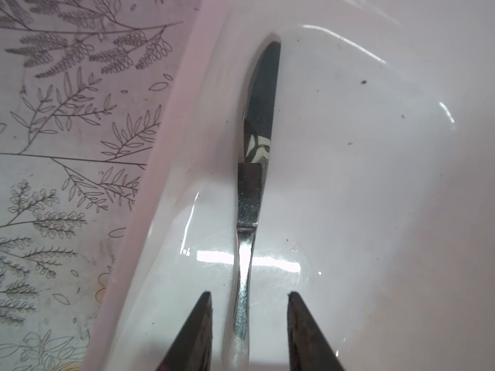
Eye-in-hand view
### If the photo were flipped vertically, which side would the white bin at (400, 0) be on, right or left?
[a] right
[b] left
a

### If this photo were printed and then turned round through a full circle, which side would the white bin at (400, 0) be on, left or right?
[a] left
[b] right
b

